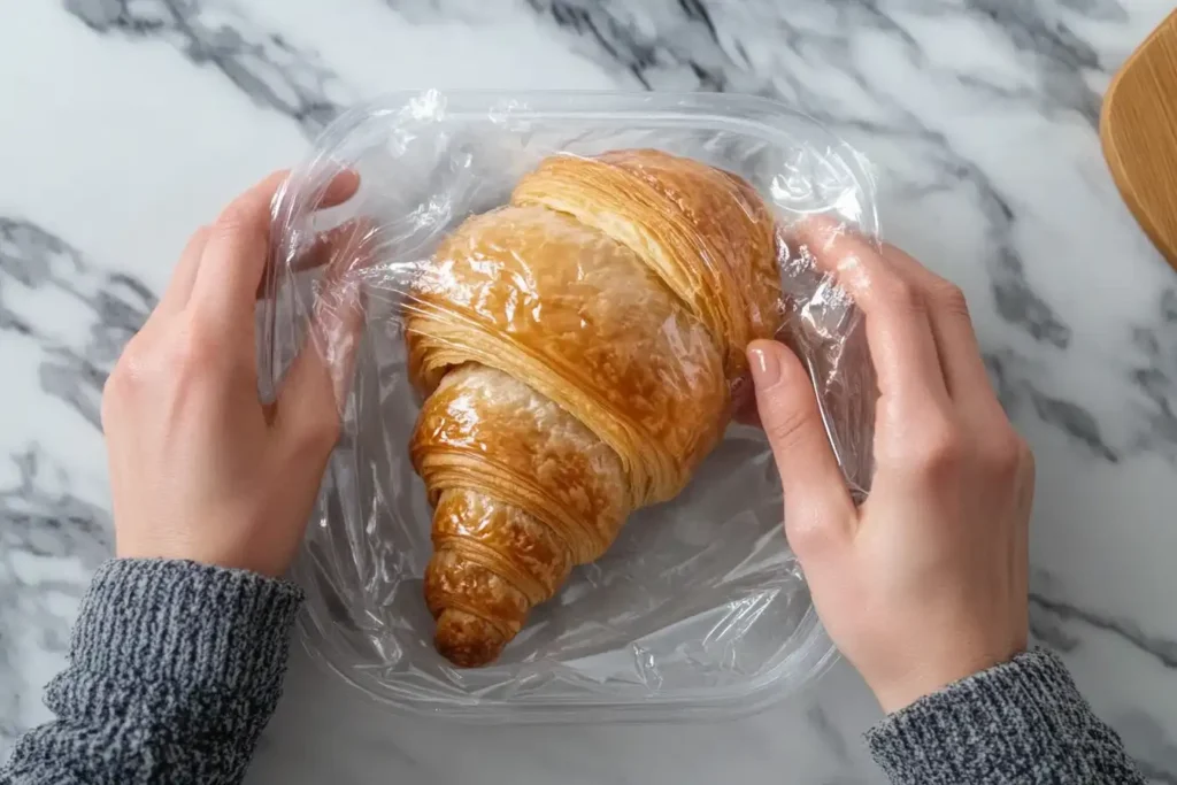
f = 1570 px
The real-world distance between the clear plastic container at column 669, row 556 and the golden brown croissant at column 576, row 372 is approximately nine centimetres.
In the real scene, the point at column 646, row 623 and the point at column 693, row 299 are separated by twelve centimetres, point to point.
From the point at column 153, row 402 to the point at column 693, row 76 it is twenty-two centimetres.
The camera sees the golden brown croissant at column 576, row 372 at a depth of forty-seven centimetres.
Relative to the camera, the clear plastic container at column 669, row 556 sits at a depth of fifty-three centimetres.
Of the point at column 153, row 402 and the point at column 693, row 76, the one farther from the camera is the point at column 693, row 76.
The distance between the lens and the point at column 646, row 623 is fifty-three centimetres.
